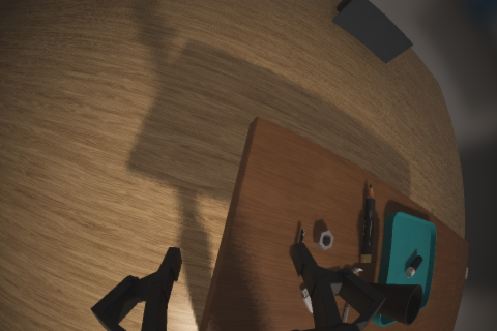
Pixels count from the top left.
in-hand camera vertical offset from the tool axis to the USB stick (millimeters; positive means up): -148
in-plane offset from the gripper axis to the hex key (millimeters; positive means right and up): [184, -205]
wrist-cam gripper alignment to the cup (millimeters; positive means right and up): [239, -140]
